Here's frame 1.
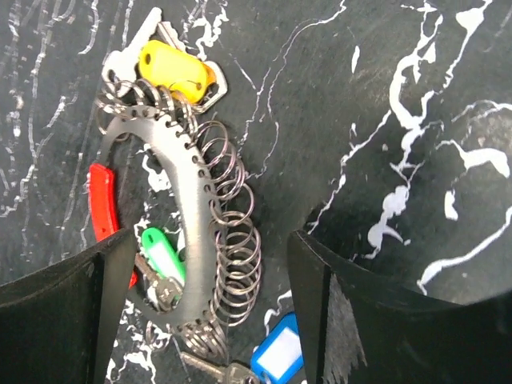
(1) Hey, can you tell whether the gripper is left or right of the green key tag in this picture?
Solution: right
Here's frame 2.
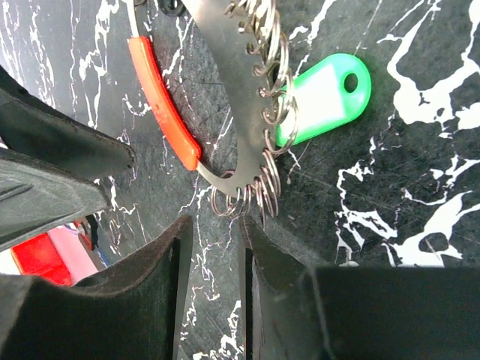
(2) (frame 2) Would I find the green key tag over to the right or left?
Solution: right
